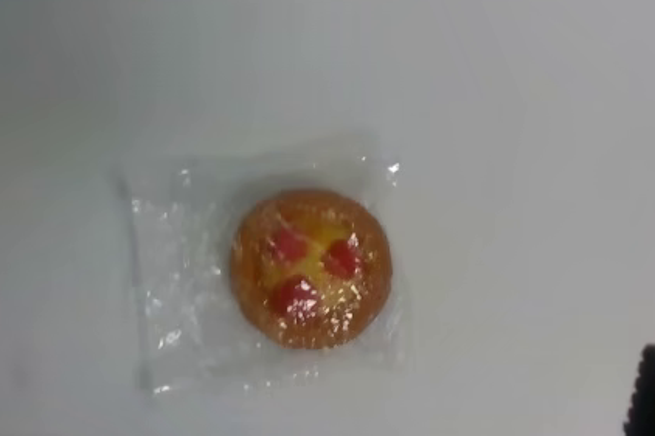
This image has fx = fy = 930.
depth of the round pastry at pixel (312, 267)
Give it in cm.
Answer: 41.1 cm
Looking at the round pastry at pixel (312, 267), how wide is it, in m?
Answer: 0.072 m
